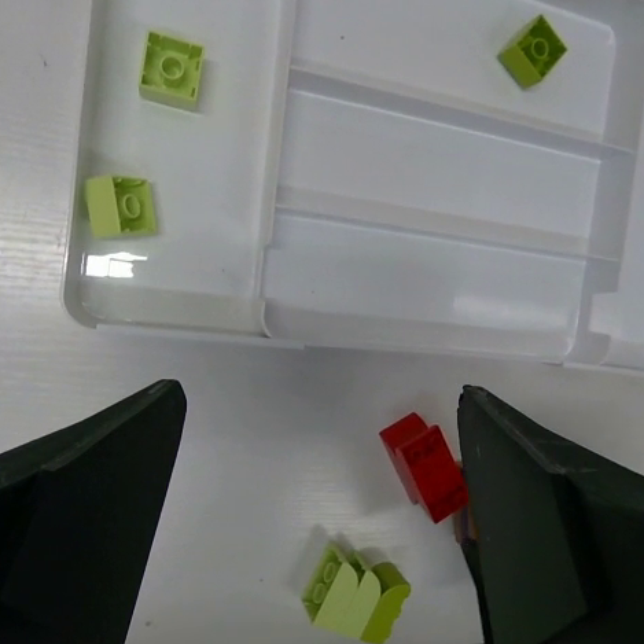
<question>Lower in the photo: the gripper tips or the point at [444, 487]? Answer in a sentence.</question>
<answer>In the photo, the point at [444, 487] appears lower than the gripper tips.</answer>
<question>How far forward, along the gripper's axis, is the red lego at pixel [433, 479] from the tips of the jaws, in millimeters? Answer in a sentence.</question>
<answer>Along the gripper's pointing direction, the red lego at pixel [433, 479] lies ahead of the fingertips by 74 millimeters.</answer>
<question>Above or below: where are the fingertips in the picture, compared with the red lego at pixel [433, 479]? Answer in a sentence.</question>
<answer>In the picture, the fingertips are above the red lego at pixel [433, 479].</answer>
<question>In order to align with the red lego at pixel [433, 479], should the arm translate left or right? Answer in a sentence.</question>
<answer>Compared with the jaws, the red lego at pixel [433, 479] is off to the right.</answer>
